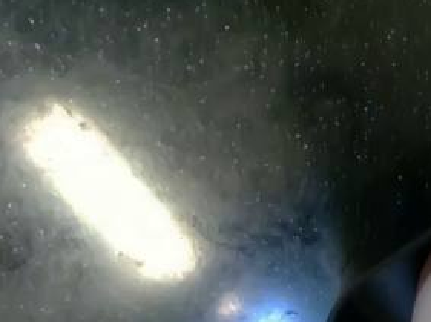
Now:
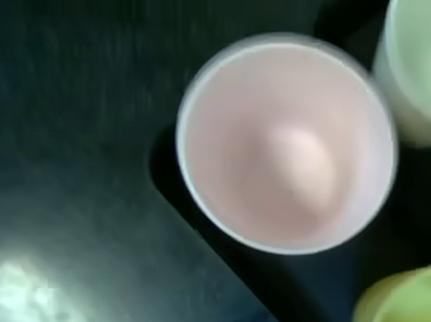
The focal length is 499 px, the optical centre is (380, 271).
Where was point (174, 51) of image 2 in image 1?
[356, 45]
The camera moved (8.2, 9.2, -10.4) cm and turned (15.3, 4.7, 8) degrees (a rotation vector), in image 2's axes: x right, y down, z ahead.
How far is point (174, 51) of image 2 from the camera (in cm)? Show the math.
Match in image 1: (356, 45)
Lens distortion: small
Corrected for the turn = (356, 45) rotated by (-15.3, -4.7, -8) degrees = (298, 198)
Shift in y = 198 − 51 = 147 px
Pixels from centre = 198 − 271 = -73 px
Depth = (focal length × move down − pixels from centre × move ahead) ÷ shift = (499 × 9.2 − (-73) × (-10.4)) ÷ 147 = (4590.8 − 759.2) ÷ 147 = 3831.6 ÷ 147 = 26.1 cm
